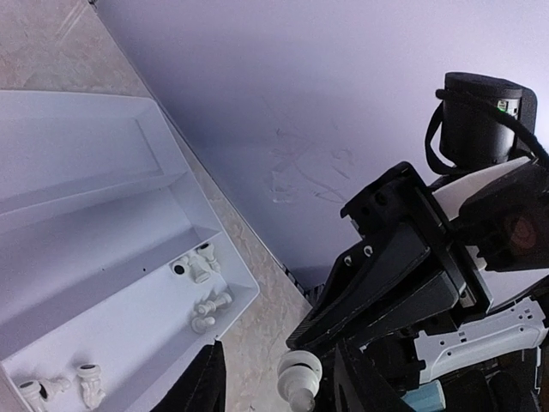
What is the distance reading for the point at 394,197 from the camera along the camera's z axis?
0.475 ft

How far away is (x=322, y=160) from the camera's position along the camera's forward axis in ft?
1.58

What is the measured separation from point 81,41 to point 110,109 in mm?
137

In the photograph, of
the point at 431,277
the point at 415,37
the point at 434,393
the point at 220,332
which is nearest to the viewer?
the point at 431,277

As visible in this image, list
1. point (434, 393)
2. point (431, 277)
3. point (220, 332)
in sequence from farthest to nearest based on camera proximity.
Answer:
point (434, 393)
point (220, 332)
point (431, 277)

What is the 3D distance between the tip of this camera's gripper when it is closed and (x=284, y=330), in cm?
33.3

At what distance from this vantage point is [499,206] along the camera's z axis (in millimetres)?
85

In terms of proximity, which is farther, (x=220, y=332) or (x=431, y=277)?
(x=220, y=332)

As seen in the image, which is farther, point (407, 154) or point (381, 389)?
point (407, 154)

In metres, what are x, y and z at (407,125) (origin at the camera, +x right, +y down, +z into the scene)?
(0.204, -0.124, 0.427)

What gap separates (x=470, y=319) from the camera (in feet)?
0.45

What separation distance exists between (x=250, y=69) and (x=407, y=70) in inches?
9.43

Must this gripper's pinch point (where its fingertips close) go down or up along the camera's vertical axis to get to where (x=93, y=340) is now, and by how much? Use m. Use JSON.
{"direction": "down", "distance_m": 0.048}

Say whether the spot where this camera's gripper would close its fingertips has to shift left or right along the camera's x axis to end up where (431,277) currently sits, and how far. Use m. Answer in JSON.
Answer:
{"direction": "right", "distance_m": 0.071}

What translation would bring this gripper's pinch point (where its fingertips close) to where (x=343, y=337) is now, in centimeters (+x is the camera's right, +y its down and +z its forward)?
(2.8, 0.7, 2.8)

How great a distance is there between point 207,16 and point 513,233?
0.49m

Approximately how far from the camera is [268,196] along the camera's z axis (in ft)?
1.72

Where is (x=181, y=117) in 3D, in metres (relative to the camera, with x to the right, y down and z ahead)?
(-0.162, -0.154, 0.491)

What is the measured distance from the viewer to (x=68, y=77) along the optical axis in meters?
0.27

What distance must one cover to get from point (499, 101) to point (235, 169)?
16.76 inches

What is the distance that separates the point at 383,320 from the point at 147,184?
262 mm

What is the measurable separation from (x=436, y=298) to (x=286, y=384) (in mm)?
79

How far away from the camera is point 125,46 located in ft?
1.48

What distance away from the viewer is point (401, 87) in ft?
1.32

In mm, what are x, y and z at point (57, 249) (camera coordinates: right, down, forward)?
(-168, 33, 190)

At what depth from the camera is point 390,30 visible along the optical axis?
0.37 metres

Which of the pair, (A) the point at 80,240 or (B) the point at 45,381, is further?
(A) the point at 80,240
